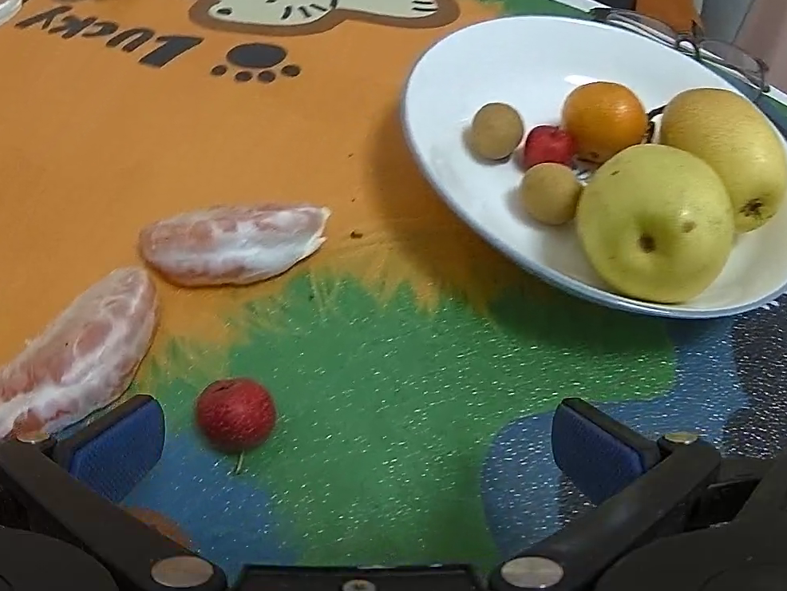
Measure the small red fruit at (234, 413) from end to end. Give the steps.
Actual size ~ 2.4 cm
Endpoints: (218, 380), (252, 449)
Size in pixels = sqrt((252 - 218)**2 + (449 - 380)**2) = 77 px
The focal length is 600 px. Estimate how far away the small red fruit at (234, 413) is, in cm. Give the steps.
Distance = focal length * actual size / size in pixels = 600 * 2.4 / 77 = 18.7 cm
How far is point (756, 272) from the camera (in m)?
0.201
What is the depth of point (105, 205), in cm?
26.2
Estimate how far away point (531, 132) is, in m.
0.263
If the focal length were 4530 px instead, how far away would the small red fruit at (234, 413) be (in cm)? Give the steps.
Distance = focal length * actual size / size in pixels = 4530 * 2.4 / 77 = 141.2 cm
